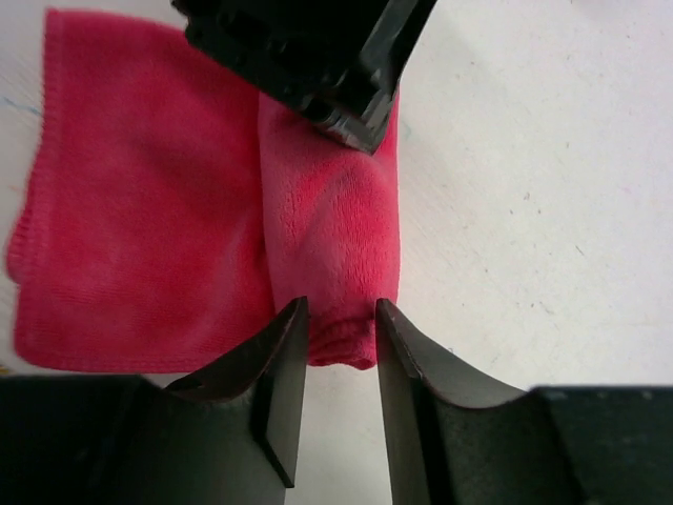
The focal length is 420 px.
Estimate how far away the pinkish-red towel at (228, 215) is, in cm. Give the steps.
Real span ≈ 15.8 cm
Endpoints: (29, 182), (398, 244)
Span in pixels = sqrt((398 - 29)^2 + (244 - 182)^2) = 374 px
Depth = focal length * real span / span in pixels = 420 * 15.8 / 374 = 17.7 cm
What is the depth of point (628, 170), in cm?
34.6
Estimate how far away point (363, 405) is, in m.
0.226
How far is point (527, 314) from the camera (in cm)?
28.2
